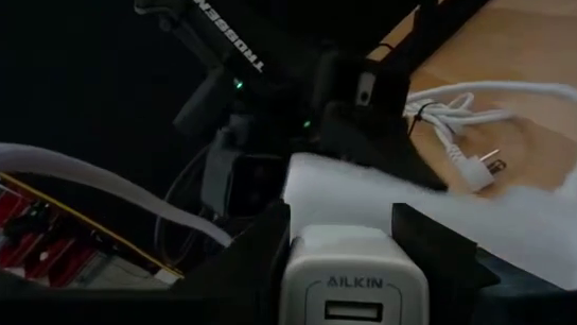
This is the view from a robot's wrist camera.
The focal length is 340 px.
I'd like the distance from the camera to the point at column 98, row 31. [centimetres] Reply in plain English. The estimated depth of the point at column 98, row 31 from the camera is 94.6 cm.
I'd like the distance from the camera to the charger located at column 338, row 283. [centimetres] Reply in plain English. The estimated depth of the charger located at column 338, row 283 from the camera is 6.8 cm.
I'd like the distance from the camera to the point at column 427, row 226. [centimetres] Reply in plain English. The estimated depth of the point at column 427, row 226 from the camera is 8.5 cm.
I'd like the distance from the camera to the point at column 400, row 35. [centimetres] Reply in plain English. The estimated depth of the point at column 400, row 35 from the camera is 62.3 cm.
I'd like the distance from the camera to the point at column 404, row 269. [centimetres] Reply in plain English. The estimated depth of the point at column 404, row 269 from the camera is 6.7 cm.
I'd like the distance from the camera to the point at column 534, row 83. [centimetres] Reply in plain English. The estimated depth of the point at column 534, row 83 from the camera is 35.9 cm.
How far is the point at column 475, row 271 from where the picture was taken, in centimetres? Reply in plain English. From where the picture was taken, the point at column 475, row 271 is about 6.2 cm away.
is the camera less than 200 cm away from the point at column 370, row 31 yes
